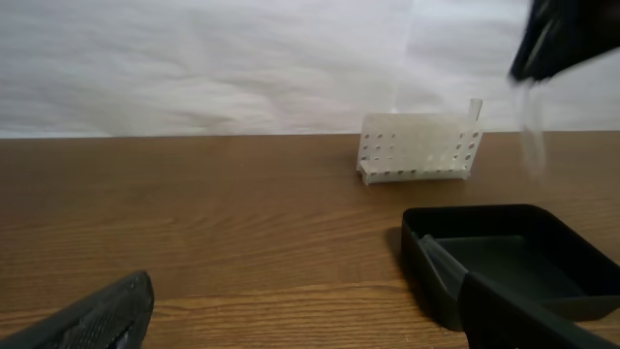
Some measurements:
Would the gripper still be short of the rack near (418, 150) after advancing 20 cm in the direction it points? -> yes
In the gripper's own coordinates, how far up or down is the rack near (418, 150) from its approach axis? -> down 10.4 cm
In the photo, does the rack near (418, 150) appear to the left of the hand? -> no
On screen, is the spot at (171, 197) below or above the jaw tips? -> above
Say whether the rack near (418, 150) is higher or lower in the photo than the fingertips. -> higher
